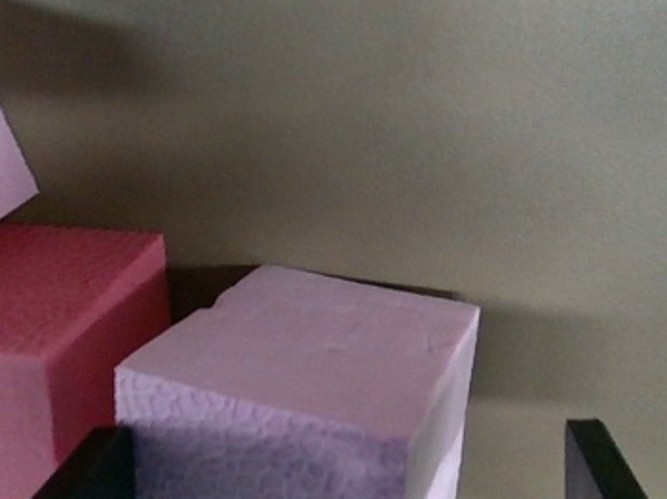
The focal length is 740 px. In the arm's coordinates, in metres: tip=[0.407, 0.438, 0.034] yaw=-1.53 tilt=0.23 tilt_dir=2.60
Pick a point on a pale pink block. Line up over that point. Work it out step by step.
Pale pink block: at (295, 412)
Spot straight below the gripper: (351, 431)
Gap right in the image ≈ -0.006 m
Gap up in the image ≈ 0.021 m
Image right, in the arm's axes = (cos(yaw), sin(yaw)) = (cos(-1.53), sin(-1.53)) = (0.041, -0.999)
Image up, in the arm's axes = (-sin(yaw), cos(yaw)) = (0.999, 0.041)
Move = gap right * image right + gap up * image up = -0.006 * (0.041, -0.999) + 0.021 * (0.999, 0.041) = (0.021, 0.007) m
Goal = tip + move = (0.407, 0.438) + (0.021, 0.007) = (0.428, 0.445) m
Distance to move = sqrt(0.021^2 + 0.007^2) = 0.022 m
Lined up before the move (within 0.02 m)? 0.022 >= 0.02, so no
